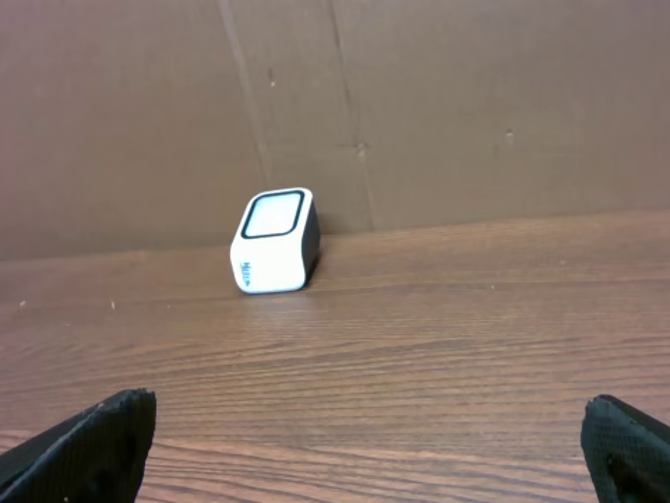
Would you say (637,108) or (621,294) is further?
(637,108)

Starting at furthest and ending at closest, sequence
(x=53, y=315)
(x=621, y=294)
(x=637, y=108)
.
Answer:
(x=53, y=315)
(x=637, y=108)
(x=621, y=294)

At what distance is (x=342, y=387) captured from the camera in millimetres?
373

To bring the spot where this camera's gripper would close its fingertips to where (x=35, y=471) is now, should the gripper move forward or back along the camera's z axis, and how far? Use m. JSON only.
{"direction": "back", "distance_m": 0.028}

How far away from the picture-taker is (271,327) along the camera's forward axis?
0.48m

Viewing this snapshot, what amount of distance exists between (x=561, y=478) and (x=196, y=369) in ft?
1.06

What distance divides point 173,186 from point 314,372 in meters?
0.46

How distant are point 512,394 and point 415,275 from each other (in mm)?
207

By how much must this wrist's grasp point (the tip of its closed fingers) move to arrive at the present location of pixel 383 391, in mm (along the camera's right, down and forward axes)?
(32, 77, 263)

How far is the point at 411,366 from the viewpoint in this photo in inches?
14.85

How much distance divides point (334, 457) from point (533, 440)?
13.4cm

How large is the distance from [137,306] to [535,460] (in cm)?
49.9

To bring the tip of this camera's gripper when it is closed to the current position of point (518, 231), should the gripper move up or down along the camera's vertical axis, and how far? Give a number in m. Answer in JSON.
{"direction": "up", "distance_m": 0.060}

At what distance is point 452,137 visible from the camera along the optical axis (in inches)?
22.46

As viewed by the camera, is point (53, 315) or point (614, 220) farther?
point (53, 315)

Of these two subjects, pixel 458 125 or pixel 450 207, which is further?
pixel 450 207

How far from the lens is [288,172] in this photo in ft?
2.17

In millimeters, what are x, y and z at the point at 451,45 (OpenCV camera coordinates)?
(138, -243, 523)

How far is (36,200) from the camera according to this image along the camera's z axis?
0.85 m

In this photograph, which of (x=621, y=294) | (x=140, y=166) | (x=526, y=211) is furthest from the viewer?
(x=140, y=166)

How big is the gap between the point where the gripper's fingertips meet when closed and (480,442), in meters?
0.24

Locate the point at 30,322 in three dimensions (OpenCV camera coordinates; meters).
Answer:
(-0.399, 0.093, 0.623)

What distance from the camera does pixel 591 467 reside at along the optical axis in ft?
0.29

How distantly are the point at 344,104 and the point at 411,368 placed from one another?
0.37 metres

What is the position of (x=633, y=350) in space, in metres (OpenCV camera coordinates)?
(0.233, 0.077, 0.335)

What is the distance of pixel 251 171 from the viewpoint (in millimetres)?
678

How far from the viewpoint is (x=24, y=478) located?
65 mm
